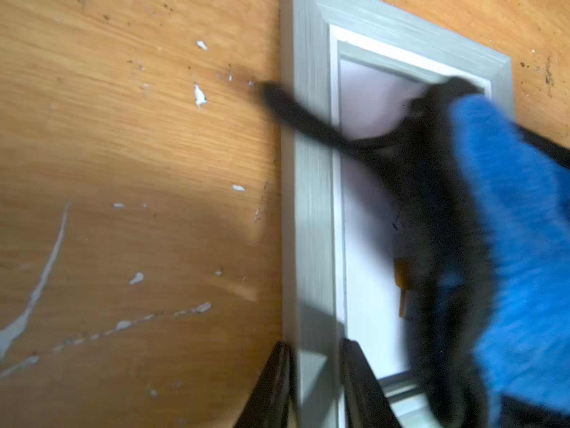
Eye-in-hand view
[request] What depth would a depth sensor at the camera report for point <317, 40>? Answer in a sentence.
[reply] Point <317, 40> has a depth from the camera of 10.6cm.
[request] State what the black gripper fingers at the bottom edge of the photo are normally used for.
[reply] They are used for grasping and holding objects.
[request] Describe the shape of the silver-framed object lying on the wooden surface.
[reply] It looks rectangular, with straight sides and a raised border.
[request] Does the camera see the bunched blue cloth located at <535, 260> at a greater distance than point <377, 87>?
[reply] No.
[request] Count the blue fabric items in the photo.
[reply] One
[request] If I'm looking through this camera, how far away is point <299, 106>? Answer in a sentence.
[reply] From the lens, point <299, 106> is about 10.1cm away.
